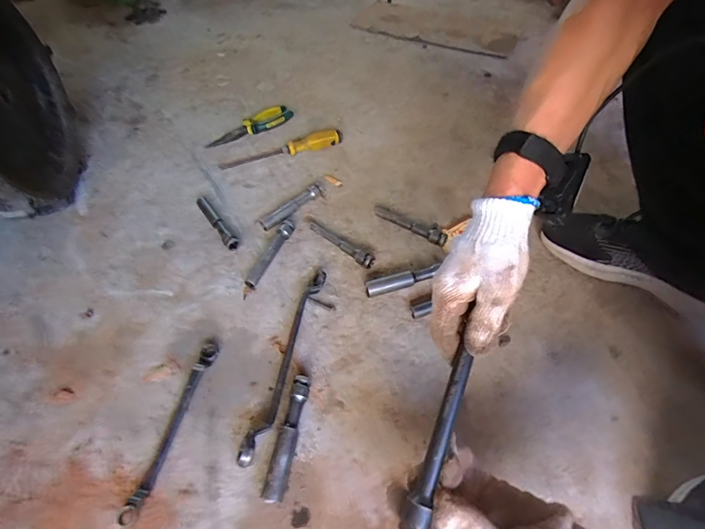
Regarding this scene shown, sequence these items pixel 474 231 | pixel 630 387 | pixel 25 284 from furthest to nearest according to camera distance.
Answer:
pixel 25 284 → pixel 630 387 → pixel 474 231

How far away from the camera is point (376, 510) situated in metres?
0.401

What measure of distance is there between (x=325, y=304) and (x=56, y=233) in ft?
1.535

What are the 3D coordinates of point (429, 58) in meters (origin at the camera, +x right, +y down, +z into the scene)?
(0.223, -0.600, 1.117)

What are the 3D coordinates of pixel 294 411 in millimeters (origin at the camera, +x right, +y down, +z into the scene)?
(-67, 169, 439)

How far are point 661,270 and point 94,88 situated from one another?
4.018ft

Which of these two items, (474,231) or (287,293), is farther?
(287,293)

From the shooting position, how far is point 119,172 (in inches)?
28.93

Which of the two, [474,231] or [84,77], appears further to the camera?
[84,77]

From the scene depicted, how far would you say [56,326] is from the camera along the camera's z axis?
527 mm

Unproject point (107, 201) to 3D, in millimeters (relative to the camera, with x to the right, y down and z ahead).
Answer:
(-438, -113, 685)

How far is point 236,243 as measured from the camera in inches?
24.02

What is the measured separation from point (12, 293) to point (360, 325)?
1.682 feet

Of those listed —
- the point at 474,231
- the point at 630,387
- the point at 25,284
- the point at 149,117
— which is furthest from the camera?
the point at 149,117

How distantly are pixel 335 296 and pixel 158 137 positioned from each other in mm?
549

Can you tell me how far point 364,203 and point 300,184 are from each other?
0.421ft

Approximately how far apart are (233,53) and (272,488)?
110.1cm

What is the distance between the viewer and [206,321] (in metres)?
0.530

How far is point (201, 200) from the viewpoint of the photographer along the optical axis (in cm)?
65.1

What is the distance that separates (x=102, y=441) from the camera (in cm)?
43.4

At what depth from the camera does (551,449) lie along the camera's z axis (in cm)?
44.1

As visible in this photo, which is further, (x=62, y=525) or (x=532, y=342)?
(x=532, y=342)

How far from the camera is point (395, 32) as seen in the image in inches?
50.10
